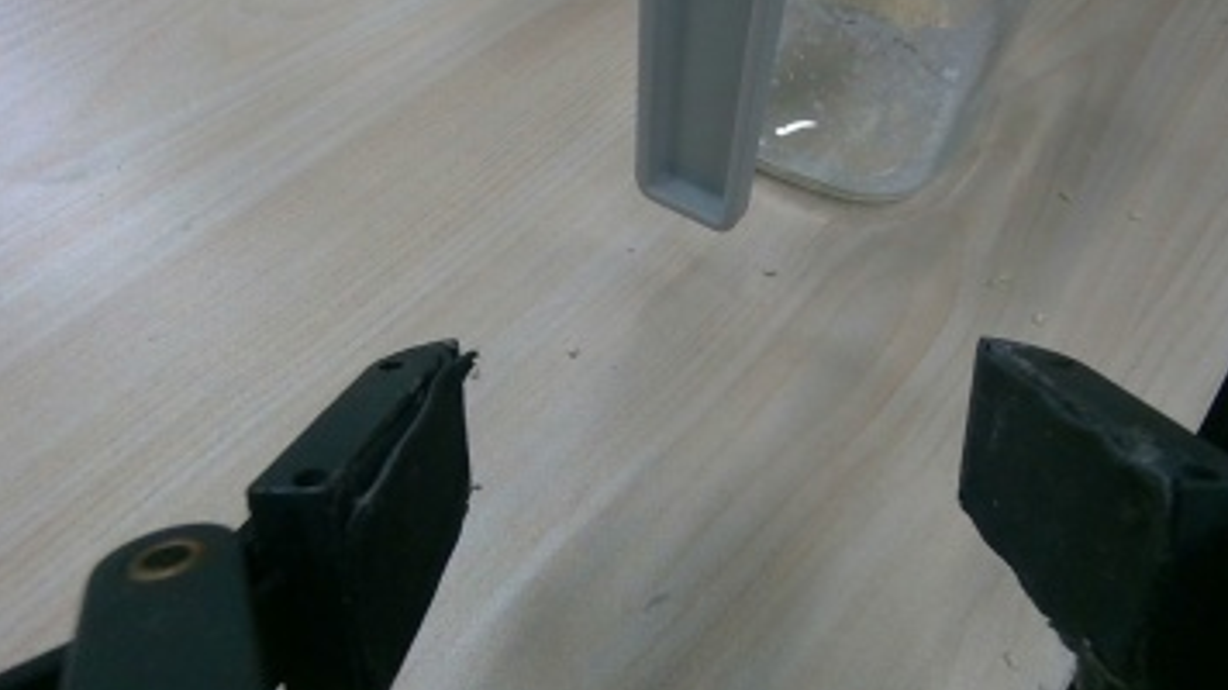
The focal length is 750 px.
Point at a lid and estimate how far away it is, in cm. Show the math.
Pixel: (712, 63)
Opposite edges: (639, 68), (770, 74)
Size in pixels = sqrt((770 - 639)^2 + (74 - 68)^2) = 131 px
Real size: about 2.2 cm
Distance from the camera = focal length * real size / size in pixels = 750 * 2.2 / 131 = 12.6 cm
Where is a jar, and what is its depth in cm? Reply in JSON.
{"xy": [884, 63], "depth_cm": 19.3}
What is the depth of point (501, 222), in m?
0.173
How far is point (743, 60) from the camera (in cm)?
11.7
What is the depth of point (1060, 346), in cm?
15.5
